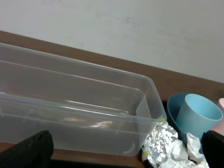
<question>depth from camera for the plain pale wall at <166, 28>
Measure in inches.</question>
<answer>21.9 in</answer>
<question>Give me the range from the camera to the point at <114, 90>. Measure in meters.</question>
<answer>0.342 m</answer>
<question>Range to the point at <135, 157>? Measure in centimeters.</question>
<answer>27.4 cm</answer>
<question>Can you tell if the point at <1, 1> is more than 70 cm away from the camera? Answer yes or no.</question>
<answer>no</answer>
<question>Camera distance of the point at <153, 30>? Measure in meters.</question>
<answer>0.560 m</answer>
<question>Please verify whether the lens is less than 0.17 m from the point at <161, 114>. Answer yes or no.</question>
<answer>no</answer>
